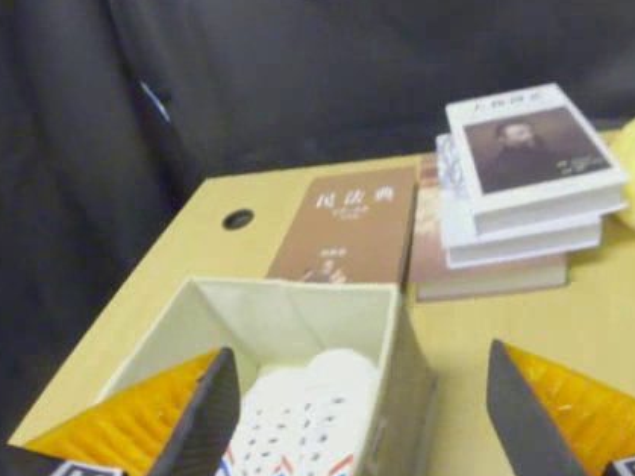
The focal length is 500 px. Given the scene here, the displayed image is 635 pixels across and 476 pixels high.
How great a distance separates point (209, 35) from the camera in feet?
3.158

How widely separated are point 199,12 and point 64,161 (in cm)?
45.4

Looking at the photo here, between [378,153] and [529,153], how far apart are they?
517 mm

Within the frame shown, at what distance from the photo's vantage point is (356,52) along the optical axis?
0.877 meters

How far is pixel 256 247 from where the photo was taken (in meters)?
0.770

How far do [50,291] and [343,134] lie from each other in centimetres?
70.5

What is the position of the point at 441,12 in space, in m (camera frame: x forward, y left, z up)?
(0.760, -0.212, 0.444)

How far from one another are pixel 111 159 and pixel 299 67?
1.500ft

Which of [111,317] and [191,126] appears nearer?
[111,317]

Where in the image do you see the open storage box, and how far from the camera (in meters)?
(396,429), 0.321 meters

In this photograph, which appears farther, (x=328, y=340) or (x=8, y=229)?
(x=8, y=229)

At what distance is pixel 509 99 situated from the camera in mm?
653

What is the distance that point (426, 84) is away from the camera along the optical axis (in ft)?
2.857

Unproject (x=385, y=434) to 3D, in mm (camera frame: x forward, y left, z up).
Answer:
(294, -40, -145)

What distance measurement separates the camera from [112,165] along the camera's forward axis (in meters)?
0.995

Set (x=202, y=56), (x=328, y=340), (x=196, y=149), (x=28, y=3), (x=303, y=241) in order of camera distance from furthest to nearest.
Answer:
1. (x=196, y=149)
2. (x=202, y=56)
3. (x=28, y=3)
4. (x=303, y=241)
5. (x=328, y=340)

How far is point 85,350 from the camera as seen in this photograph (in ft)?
2.232

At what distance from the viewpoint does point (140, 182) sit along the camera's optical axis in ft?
3.434
